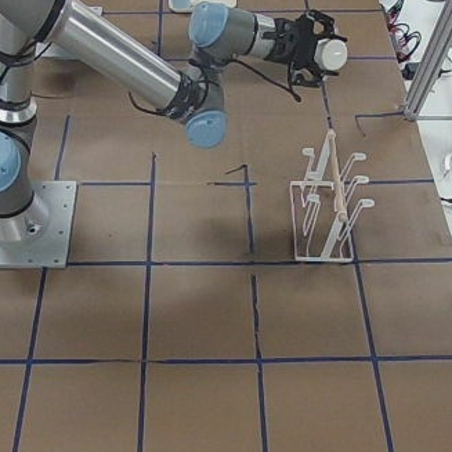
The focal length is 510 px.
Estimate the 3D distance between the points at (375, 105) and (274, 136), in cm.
31.1
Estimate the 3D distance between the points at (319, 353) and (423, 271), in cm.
32.4
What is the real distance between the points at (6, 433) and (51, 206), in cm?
53.9
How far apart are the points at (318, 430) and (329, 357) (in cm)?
15.6
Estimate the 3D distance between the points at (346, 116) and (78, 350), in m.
0.95
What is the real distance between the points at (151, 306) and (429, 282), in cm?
62.5
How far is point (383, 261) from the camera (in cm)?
117.8
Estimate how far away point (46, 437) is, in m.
0.99
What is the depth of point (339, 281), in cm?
115.0
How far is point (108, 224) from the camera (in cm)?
123.6
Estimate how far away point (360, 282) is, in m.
1.15
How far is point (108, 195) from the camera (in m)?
1.28
